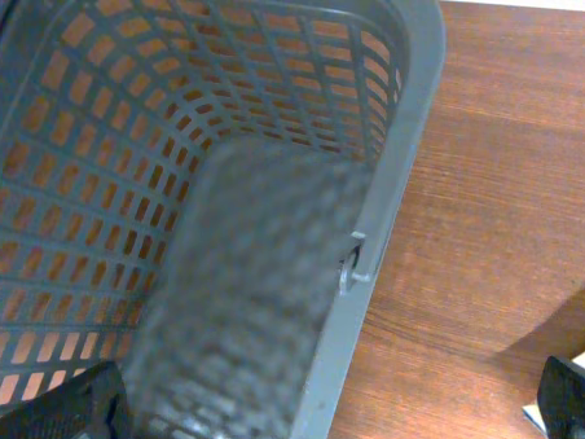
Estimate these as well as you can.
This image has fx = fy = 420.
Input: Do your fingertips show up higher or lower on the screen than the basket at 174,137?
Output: Lower
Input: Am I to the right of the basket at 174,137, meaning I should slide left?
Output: Yes
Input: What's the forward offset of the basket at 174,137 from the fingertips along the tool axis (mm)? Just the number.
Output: 383
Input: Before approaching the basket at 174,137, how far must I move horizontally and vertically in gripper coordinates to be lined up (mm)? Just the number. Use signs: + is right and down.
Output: -174, 35
